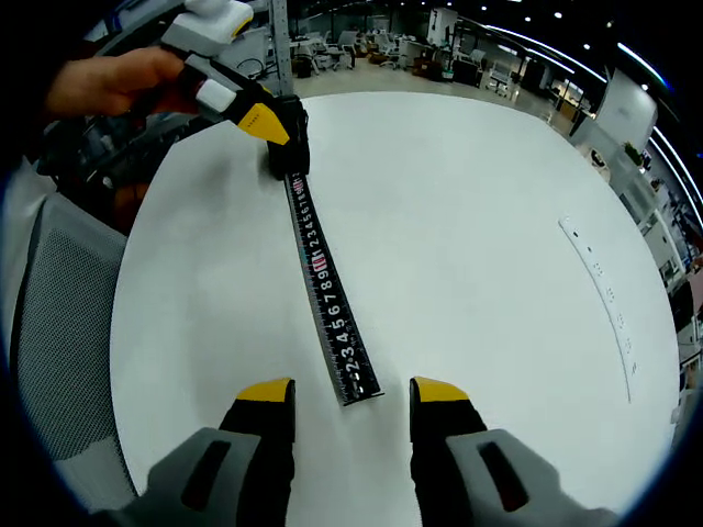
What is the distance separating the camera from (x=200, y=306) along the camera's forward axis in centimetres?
16.5

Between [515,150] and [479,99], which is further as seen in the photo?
[479,99]

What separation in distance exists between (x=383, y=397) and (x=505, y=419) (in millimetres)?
103

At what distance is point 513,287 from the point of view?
0.181 meters

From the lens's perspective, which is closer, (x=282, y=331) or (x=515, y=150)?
(x=282, y=331)

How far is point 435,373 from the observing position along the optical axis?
0.481ft

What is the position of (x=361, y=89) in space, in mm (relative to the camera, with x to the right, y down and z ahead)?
(79, -2514, 2499)

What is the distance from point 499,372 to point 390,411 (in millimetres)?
90

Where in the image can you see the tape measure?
(289, 145)

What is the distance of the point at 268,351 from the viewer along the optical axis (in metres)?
0.151

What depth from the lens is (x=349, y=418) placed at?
131 mm

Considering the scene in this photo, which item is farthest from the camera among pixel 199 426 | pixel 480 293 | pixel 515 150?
pixel 515 150

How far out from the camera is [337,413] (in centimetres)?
13.3

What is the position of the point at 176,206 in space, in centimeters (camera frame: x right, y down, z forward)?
(-23.2, -8.3, 22.6)

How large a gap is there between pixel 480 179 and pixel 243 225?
28.8 cm

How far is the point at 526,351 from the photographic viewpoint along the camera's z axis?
15.1 centimetres

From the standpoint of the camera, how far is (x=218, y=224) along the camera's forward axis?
20.8cm

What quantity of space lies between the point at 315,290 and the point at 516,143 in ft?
1.622
